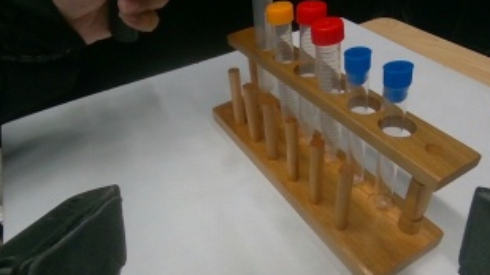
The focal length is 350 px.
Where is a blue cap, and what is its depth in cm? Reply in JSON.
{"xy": [359, 54], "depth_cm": 20.6}
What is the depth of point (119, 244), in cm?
8.3
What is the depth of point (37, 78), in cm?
30.7
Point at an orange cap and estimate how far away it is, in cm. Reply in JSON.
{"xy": [278, 8], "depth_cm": 26.0}
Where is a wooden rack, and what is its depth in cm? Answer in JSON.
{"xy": [376, 239], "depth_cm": 23.8}
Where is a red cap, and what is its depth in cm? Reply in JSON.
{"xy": [327, 26], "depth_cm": 21.4}
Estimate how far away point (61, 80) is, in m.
0.320
